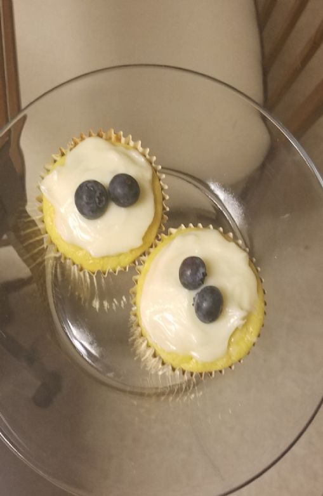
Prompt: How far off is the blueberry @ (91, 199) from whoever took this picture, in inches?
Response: approximately 15.0 in

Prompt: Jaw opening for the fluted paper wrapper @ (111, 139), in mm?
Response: approximately 69 mm

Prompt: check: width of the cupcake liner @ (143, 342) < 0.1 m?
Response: yes

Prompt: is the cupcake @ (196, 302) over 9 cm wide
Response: no

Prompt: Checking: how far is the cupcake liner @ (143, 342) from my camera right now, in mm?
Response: approximately 421 mm

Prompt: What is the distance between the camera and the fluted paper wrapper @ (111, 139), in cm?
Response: approximately 41.4 cm

